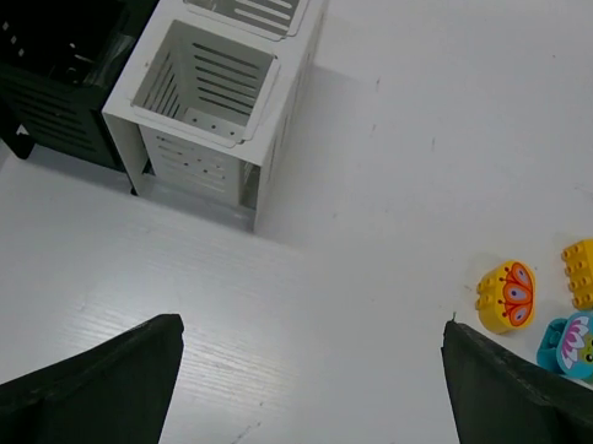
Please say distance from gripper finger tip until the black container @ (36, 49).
Around 36.3 cm
